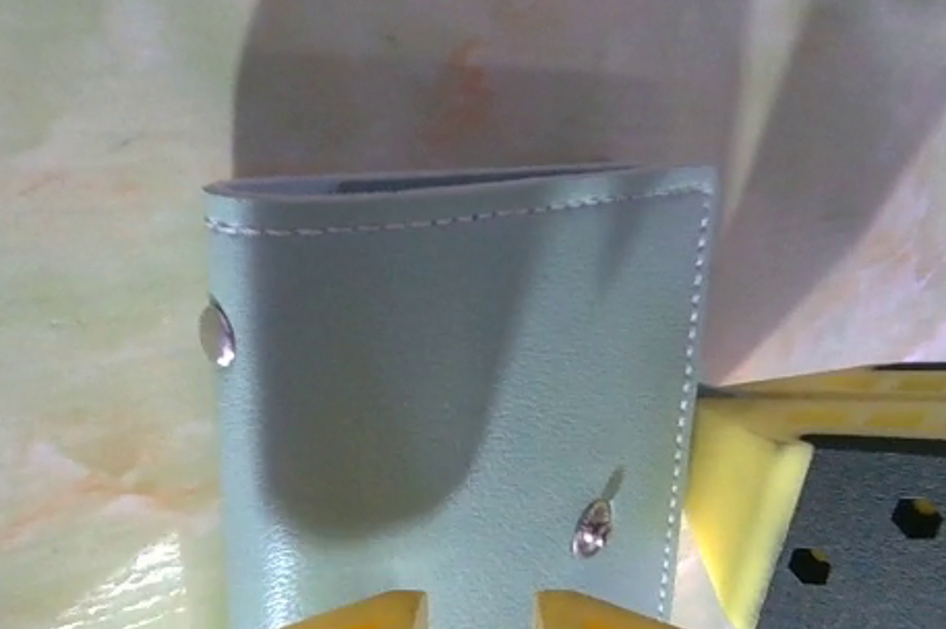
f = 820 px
Operator: Before grasping the wallet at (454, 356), what lateral and vertical alignment move is needed? (in centimeters) No need to be exact.
Robot: Left 0 cm, then up 2 cm
